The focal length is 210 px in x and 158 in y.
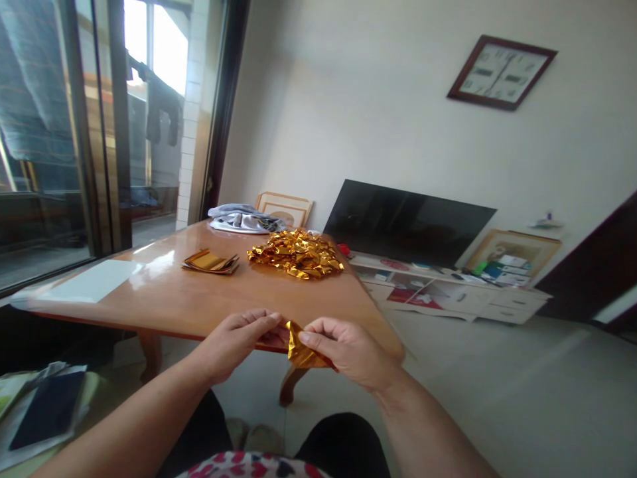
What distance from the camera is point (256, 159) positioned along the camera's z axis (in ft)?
5.90

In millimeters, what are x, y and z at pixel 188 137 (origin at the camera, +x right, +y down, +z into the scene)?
(-887, -923, 1359)

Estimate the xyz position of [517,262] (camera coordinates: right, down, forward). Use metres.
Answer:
(1.850, 0.302, 2.319)

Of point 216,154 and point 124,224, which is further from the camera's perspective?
point 216,154

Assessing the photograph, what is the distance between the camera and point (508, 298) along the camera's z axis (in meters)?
2.31

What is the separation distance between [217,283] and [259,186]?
1.58 meters

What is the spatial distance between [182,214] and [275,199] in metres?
0.81

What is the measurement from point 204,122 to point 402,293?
7.710 ft

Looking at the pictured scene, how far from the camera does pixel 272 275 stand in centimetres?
69.0

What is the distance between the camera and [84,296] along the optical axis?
0.37 m

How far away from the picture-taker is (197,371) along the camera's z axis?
0.675ft

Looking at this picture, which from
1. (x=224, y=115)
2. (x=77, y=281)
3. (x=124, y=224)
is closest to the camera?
(x=77, y=281)

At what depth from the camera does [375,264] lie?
6.178 ft

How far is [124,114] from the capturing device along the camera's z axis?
628mm

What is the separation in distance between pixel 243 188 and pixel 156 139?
1314mm

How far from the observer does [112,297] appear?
1.286 feet

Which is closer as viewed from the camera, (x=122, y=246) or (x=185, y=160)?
(x=122, y=246)

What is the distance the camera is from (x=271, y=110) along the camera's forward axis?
161.5 centimetres

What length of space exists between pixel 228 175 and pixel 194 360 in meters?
1.91

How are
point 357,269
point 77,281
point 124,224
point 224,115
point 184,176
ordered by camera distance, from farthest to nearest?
point 357,269
point 184,176
point 224,115
point 124,224
point 77,281

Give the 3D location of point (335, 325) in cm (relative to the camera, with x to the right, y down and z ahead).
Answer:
(2.1, 15.8, 29.3)

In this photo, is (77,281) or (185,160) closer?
(77,281)

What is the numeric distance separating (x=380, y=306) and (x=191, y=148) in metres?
2.16
